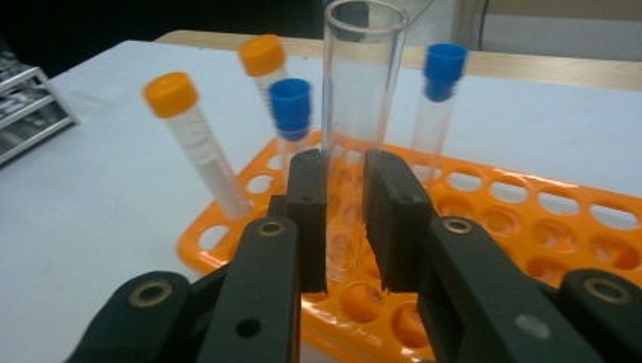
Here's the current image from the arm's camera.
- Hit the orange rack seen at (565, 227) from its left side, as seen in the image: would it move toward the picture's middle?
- no
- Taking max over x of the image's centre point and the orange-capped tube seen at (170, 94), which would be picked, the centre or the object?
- the centre
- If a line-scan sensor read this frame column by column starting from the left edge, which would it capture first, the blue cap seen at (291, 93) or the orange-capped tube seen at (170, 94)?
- the orange-capped tube
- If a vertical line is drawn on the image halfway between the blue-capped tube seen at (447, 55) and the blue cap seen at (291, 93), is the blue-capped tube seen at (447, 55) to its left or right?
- right
